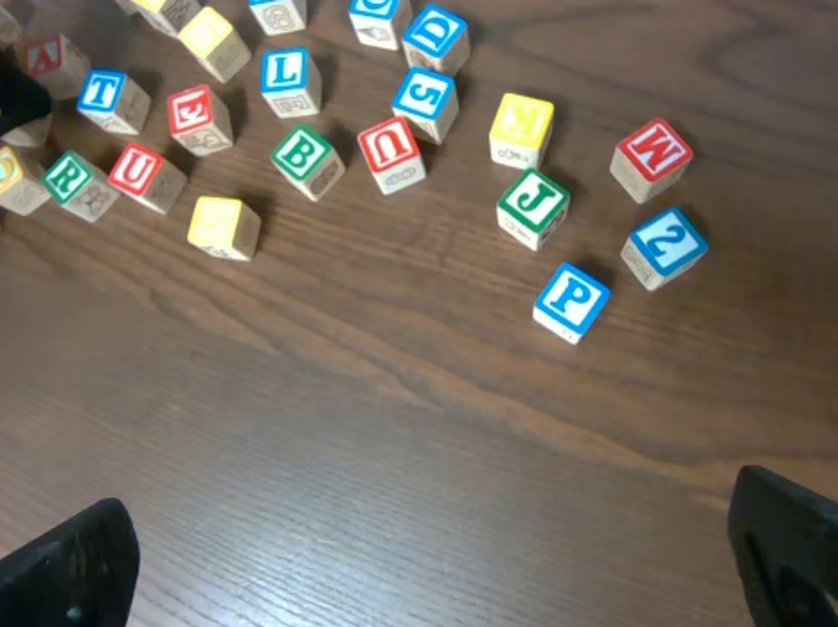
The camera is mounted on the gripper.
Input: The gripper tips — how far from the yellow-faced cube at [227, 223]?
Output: 11.7 inches
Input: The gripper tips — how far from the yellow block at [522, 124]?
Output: 11.3 inches
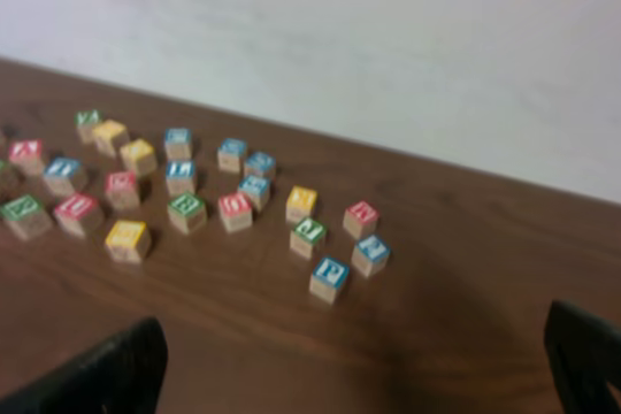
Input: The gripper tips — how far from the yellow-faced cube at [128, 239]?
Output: 14.1 inches
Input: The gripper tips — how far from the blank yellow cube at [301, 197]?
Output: 14.4 inches
